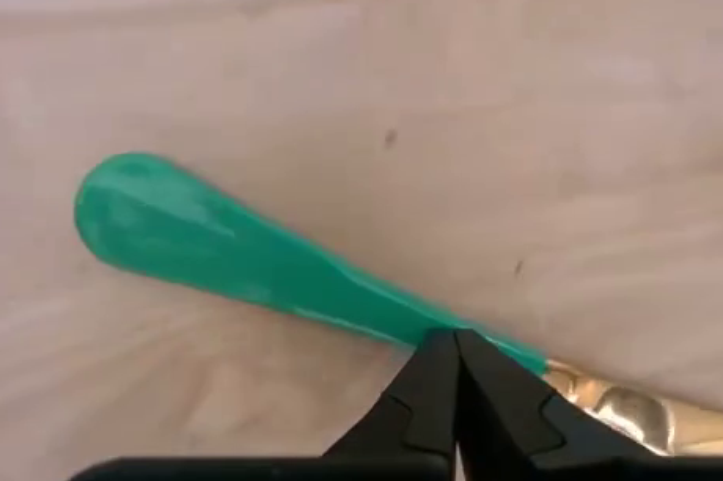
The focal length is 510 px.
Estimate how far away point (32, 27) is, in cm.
9.4
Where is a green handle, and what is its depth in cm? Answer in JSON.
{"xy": [165, 228], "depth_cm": 10.1}
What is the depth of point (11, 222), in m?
0.098
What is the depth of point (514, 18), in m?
0.110
